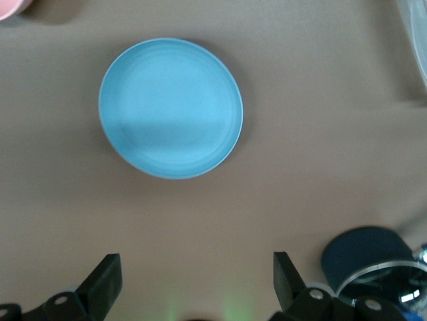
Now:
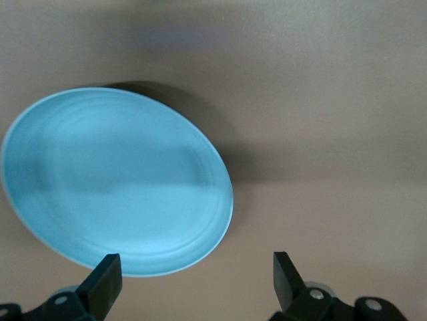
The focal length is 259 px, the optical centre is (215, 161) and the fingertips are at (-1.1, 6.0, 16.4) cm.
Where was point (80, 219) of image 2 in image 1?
[139, 138]
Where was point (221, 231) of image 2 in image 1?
[234, 140]
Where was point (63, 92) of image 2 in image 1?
[141, 43]
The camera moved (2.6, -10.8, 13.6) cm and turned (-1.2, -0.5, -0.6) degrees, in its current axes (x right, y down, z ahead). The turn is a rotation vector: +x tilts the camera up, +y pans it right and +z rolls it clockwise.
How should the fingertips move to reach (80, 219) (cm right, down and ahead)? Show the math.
Same point in image 1: (139, 138)
Lens distortion: small
With the camera's turn undone = (139, 138) rotated by (1.2, 0.5, 0.6) degrees = (142, 132)
Disparity in y = 132 - 219 = -87 px
Pixels from centre = 132 - 161 = -29 px
Depth = (focal length × move down - pixels from centre × move ahead) / disparity = (259 × (-10.8) - (-29) × 13.6) / (-87) = (-2797.2 - (-394.4)) / (-87) = -2402.8 / (-87) = 27.6 cm
Right of the camera ≈ -14.5 cm
Down from the camera ≈ 6.3 cm
From the fingertips = (right, down, depth) - fingertips = (-14.5, 6.3, 27.6) - (-1.1, 6.0, 16.4) = (-13.4, 0.3, 11.2) cm
Between the fingers? no
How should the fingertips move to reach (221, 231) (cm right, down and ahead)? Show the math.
Same point in image 1: (234, 140)
Lens distortion: small
With the camera's turn undone = (234, 140) rotated by (1.2, 0.5, 0.6) degrees = (237, 135)
Disparity in y = 135 - 231 = -96 px
Pixels from centre = 135 - 161 = -26 px
Depth = (focal length × move down - pixels from centre × move ahead) / disparity = (259 × (-10.8) - (-26) × 13.6) / (-96) = (-2797.2 - (-353.6)) / (-96) = -2443.6 / (-96) = 25.5 cm
Right of the camera = (x - centre x) × depth / focal length = (221 - 215) × 25.5 / 259 = 0.6 cm
Down from the camera = (y - centre y) × depth / focal length = (231 - 161) × 25.5 / 259 = 6.9 cm
From the fingertips = (right, down, depth) - fingertips = (0.6, 6.9, 25.5) - (-1.1, 6.0, 16.4) = (1.7, 0.9, 9.1) cm
Between the fingers? no
